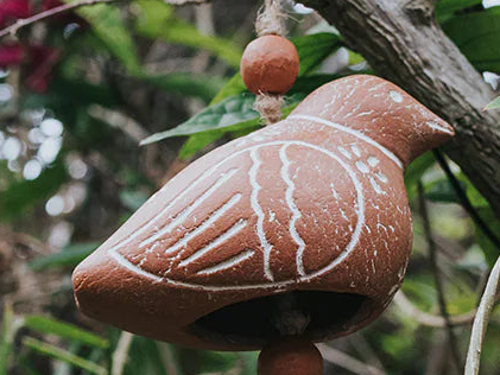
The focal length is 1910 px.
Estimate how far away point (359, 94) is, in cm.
55.5
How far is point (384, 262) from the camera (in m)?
0.521
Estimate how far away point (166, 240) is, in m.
0.515
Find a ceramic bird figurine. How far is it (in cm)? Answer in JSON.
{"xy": [273, 229], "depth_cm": 50.7}
